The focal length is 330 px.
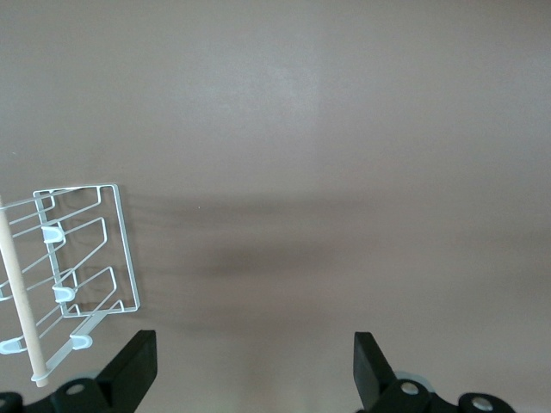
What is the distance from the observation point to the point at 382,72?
1.719ft

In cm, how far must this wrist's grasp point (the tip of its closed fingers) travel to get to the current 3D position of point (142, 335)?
5.3

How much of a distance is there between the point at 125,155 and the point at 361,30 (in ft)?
1.384

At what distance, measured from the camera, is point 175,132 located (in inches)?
21.09

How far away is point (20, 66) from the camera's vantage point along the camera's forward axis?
19.98 inches

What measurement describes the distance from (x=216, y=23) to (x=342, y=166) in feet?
0.968

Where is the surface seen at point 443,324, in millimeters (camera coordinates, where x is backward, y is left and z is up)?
(-628, -314, -217)

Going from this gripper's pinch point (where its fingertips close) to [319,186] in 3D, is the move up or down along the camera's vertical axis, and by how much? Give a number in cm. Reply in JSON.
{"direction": "up", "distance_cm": 10.3}

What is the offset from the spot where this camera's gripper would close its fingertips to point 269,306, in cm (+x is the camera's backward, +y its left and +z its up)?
(-44.5, 0.6, -11.4)

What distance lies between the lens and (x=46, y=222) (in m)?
0.561

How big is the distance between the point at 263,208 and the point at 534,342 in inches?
23.15

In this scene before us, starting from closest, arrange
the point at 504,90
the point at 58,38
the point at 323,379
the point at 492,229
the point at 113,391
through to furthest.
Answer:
the point at 113,391 → the point at 58,38 → the point at 504,90 → the point at 492,229 → the point at 323,379

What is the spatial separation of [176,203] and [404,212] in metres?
0.391

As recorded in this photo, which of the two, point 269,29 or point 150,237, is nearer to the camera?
point 269,29

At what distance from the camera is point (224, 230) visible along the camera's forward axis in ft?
1.884

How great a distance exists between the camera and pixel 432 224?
583mm

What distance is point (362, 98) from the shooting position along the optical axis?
0.532 metres

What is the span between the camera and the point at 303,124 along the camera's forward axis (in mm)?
539

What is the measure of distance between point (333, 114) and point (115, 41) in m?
0.353

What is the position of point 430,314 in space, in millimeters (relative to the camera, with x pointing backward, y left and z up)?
(-622, -285, -196)

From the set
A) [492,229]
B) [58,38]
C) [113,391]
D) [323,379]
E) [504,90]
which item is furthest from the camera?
[323,379]

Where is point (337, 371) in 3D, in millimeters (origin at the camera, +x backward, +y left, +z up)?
(-643, -116, -312)

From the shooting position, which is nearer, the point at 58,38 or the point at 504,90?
the point at 58,38

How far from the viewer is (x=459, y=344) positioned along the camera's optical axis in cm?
63.8

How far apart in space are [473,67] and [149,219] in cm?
58.5

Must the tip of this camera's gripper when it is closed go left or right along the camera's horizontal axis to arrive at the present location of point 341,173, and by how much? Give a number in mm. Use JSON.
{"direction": "right", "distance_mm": 116}
